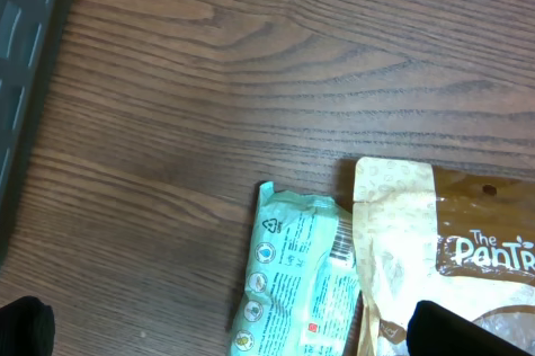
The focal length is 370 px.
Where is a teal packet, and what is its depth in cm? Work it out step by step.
Pixel: (297, 290)
Endpoints: (245, 279), (357, 301)
Size in pixels = √((357 − 245)² + (301 − 279)²) = 114 px
Actual size ≈ 7.1 cm
Depth = focal length × actual size / size in pixels = 370 × 7.1 / 114 = 23.0 cm
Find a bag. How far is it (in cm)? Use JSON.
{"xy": [495, 233], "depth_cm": 19.2}
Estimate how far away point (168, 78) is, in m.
0.246
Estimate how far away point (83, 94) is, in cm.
25.1
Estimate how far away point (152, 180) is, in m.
0.253
